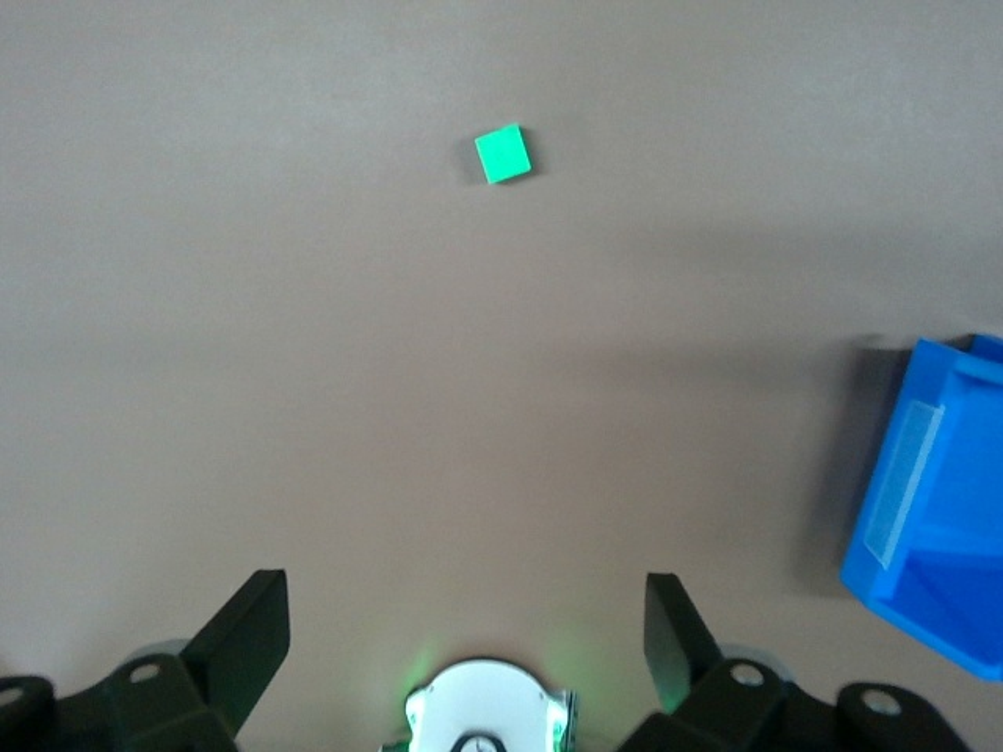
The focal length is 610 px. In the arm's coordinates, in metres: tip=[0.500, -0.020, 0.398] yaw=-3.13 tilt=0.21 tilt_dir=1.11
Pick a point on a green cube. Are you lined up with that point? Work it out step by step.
Green cube: pixel (503, 155)
Going straight down, the gripper lands at: (535, 333)
Gap right in the picture ≈ -0.022 m
Gap up in the picture ≈ 0.148 m
Picture right, in the arm's axes = (cos(yaw), sin(yaw)) = (cos(-3.13), sin(-3.13)) = (-1.000, -0.012)
Picture up, in the arm's axes = (-sin(yaw), cos(yaw)) = (0.012, -1.000)
Move = gap right * picture right + gap up * picture up = -0.022 * (-1.000, -0.012) + 0.148 * (0.012, -1.000) = (0.024, -0.148) m
New position = tip + move = (0.500, -0.020) + (0.024, -0.148) = (0.524, -0.168) m
Distance to move = sqrt(0.024^2 + (-0.148)^2) = 0.150 m
Lined up (within 0.02 m)? 0.150 >= 0.02, so no
